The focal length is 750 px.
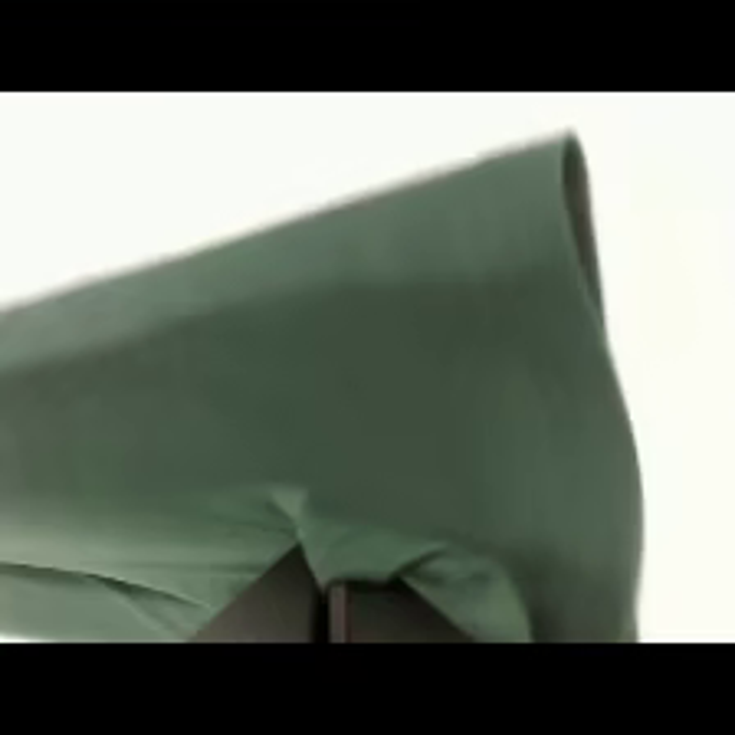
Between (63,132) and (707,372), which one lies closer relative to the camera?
(707,372)

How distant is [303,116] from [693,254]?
4.30 inches

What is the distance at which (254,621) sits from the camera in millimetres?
137

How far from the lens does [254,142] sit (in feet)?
0.737

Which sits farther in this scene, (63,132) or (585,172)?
(63,132)

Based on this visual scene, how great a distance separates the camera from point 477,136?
181 millimetres

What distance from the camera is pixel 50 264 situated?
308mm

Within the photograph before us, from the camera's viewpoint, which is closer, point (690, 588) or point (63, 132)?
point (690, 588)

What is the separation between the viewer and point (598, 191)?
0.168 m

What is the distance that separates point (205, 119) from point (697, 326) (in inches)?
6.07

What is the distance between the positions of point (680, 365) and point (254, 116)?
13.6 cm

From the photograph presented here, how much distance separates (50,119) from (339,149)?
0.132 m

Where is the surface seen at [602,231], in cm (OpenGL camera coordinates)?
(6.4, 4.0, -17.1)

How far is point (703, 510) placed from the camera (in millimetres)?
177

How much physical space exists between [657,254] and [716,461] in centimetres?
4.9

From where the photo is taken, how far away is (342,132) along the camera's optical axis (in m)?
0.205

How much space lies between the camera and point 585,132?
6.52 inches

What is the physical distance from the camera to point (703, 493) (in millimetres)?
176

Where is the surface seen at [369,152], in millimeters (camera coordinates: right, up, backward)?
(13, 69, -202)

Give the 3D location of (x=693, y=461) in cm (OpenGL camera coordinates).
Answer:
(8.7, -1.2, -17.5)

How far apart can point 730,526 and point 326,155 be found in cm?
14.0
